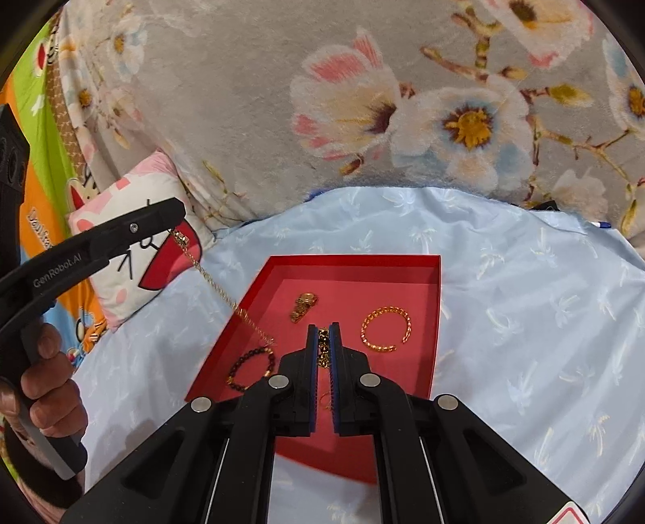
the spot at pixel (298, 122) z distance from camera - 328 mm
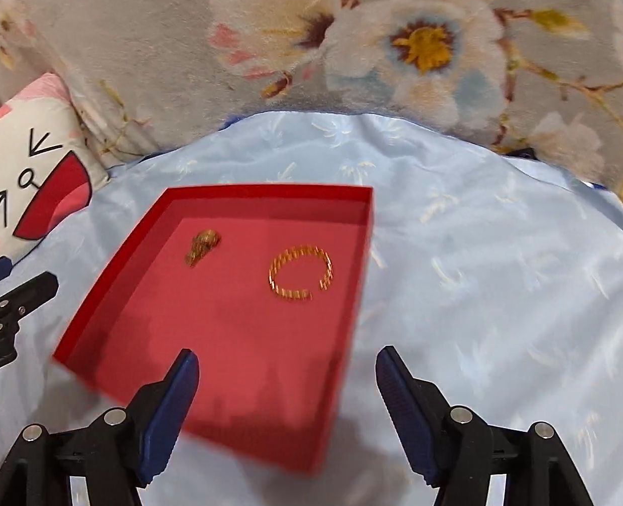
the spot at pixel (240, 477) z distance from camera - 165 mm
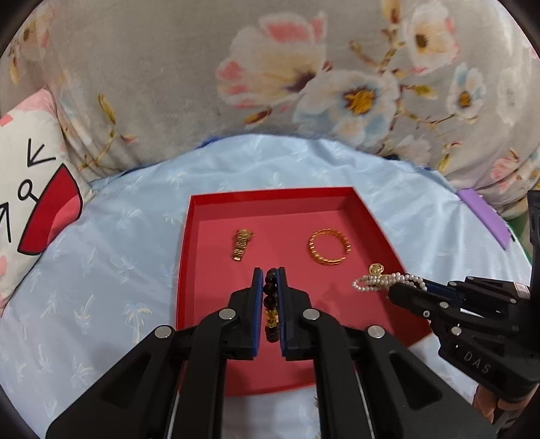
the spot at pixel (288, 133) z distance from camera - 387 mm
